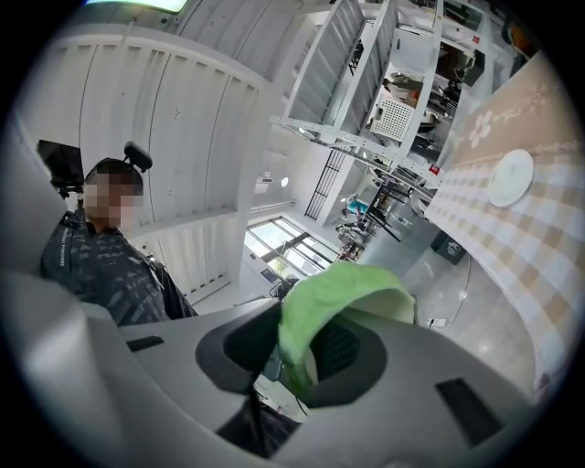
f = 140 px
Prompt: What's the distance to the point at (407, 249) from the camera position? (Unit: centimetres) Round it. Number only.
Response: 167

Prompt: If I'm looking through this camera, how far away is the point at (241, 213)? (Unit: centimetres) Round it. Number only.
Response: 223

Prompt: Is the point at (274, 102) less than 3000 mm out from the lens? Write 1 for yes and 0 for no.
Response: 1

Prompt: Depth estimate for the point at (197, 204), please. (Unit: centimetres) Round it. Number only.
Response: 171

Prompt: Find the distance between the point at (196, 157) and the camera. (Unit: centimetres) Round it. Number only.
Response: 136

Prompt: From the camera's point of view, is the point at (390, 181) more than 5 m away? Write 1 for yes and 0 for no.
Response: 0

